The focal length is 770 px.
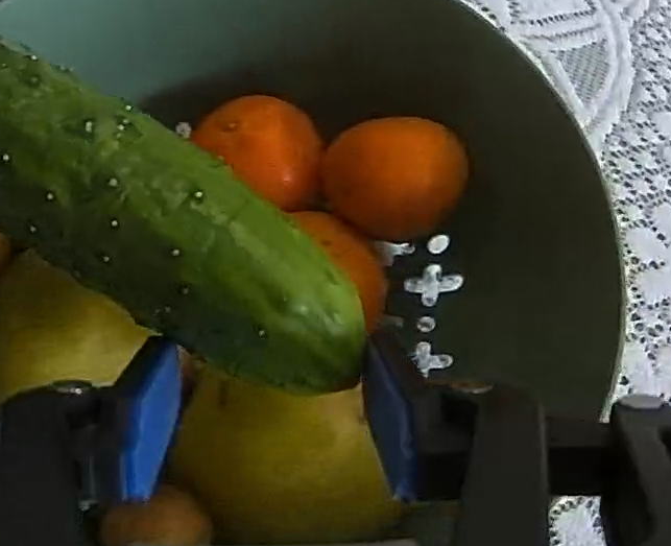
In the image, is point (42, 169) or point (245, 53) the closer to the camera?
point (42, 169)

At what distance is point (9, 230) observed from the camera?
156 mm

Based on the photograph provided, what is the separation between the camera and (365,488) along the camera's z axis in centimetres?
19.1

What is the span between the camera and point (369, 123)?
23.6 cm

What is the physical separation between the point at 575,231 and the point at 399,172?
0.177 ft

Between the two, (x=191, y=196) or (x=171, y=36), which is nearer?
(x=191, y=196)

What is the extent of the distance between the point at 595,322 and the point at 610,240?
0.071 feet

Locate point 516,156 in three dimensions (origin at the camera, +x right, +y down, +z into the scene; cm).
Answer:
(5.4, -3.4, 22.8)

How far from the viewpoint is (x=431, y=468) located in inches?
3.82

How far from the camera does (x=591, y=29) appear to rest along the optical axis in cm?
34.0

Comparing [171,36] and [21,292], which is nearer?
[21,292]

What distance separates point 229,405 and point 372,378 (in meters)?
0.072

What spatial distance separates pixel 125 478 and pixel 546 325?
0.149 meters

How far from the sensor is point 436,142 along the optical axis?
0.229 m

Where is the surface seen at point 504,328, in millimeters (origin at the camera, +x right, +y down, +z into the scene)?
(51, 17, 235)

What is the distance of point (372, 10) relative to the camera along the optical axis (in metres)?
0.233

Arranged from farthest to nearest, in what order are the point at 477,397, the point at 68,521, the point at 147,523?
the point at 147,523
the point at 477,397
the point at 68,521

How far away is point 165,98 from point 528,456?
0.213 m

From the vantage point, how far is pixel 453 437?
9.8cm

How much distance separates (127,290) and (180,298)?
0.012 meters

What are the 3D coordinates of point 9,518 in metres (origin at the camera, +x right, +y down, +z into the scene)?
(-0.030, 0.024, 0.066)

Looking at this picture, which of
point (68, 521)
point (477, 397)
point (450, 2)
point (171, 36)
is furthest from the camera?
point (171, 36)

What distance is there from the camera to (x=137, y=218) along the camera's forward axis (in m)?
0.133
